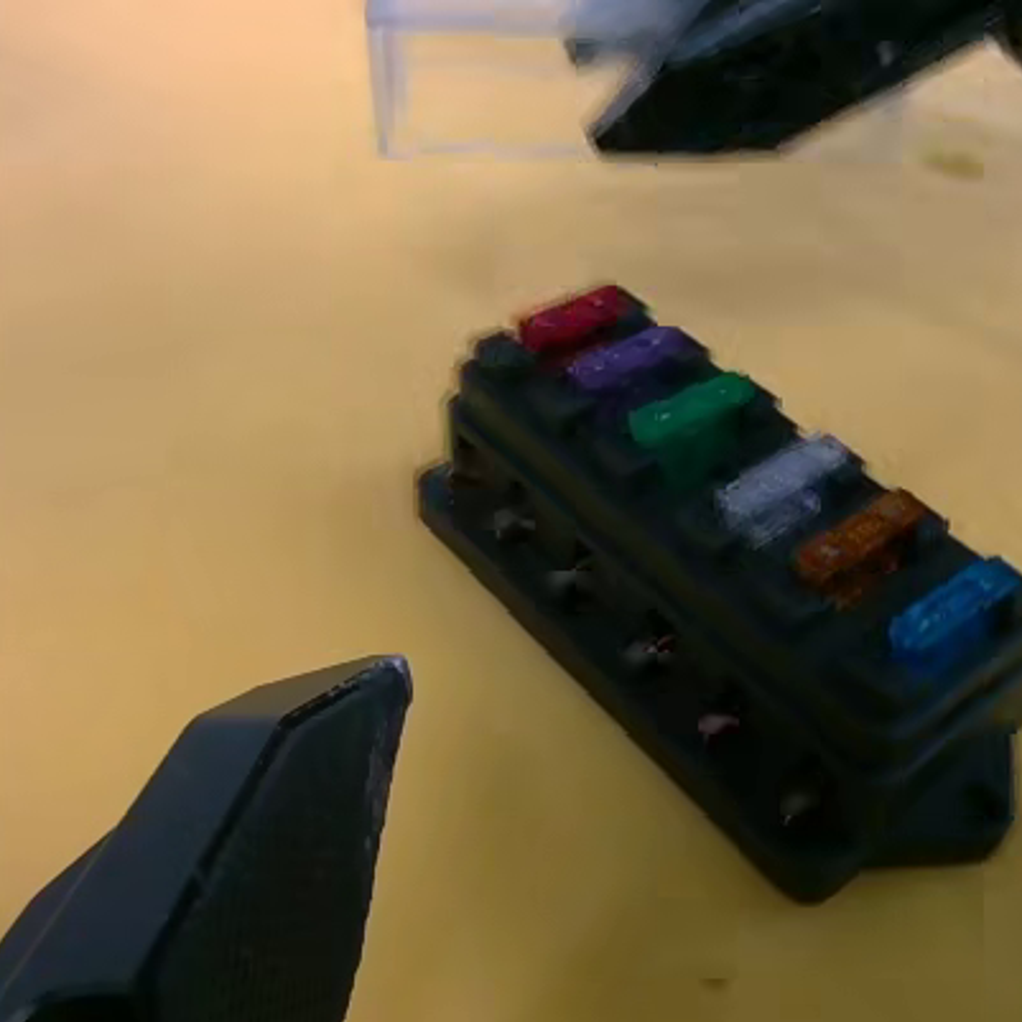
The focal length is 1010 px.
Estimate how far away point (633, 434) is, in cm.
14.2
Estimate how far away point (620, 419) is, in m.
0.15
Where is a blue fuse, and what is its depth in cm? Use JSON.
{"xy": [954, 618], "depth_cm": 12.4}
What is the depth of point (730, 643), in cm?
13.0
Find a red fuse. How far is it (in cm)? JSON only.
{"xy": [559, 330], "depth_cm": 15.6}
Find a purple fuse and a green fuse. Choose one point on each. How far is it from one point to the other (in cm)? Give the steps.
Purple fuse: at (615, 368), depth ≈ 15.1 cm
Green fuse: at (689, 426), depth ≈ 14.2 cm
Offset in the image plane ≈ 1.5 cm
Depth offset = 15.1 - 14.2 = 0.9 cm
Straight-line distance = sqrt(offset in the image plane^2 + depth offset^2) = sqrt(1.5^2 + 0.9^2) = 1.7 cm
